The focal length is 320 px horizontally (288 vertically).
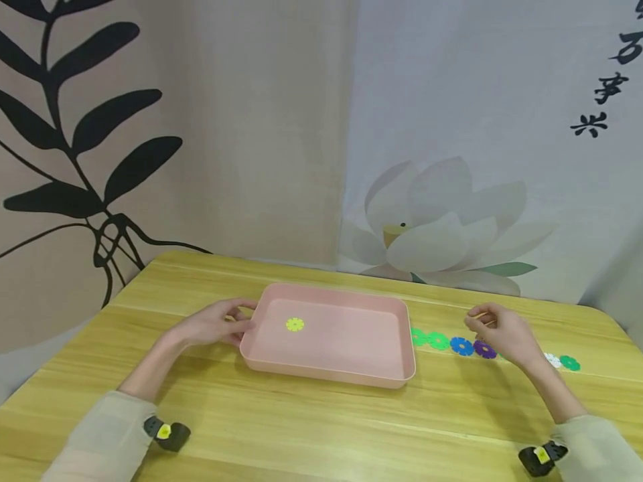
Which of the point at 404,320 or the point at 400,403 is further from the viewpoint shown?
the point at 404,320

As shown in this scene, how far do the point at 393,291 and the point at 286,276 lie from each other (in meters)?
0.230

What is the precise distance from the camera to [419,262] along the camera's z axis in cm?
67.3

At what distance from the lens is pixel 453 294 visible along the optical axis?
0.682m

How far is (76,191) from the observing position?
0.519 metres

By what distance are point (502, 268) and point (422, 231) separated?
198 mm

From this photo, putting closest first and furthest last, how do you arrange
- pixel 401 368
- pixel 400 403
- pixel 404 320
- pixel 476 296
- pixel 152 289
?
pixel 400 403, pixel 401 368, pixel 404 320, pixel 152 289, pixel 476 296

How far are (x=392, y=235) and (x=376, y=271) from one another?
10.7 cm

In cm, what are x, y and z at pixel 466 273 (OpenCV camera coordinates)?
(31.0, 7.6, 67.2)

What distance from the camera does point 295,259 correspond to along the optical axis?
0.706 metres

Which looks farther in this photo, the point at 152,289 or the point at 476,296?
the point at 476,296

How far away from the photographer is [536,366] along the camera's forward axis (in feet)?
1.289

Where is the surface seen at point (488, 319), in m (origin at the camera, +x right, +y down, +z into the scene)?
(0.279, 0.145, 0.523)

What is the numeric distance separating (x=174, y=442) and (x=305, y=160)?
47.0 centimetres

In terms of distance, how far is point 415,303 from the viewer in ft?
2.046

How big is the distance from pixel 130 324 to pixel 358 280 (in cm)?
43.0

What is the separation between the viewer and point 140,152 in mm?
566

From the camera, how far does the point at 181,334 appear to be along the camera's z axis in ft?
1.388

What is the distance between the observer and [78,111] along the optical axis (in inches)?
18.76

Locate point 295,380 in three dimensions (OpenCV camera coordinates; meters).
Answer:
(-0.039, 0.231, 0.482)

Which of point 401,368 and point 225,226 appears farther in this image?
point 225,226

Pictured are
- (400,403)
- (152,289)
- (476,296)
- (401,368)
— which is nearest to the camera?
(400,403)

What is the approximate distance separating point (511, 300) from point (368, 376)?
1.315ft
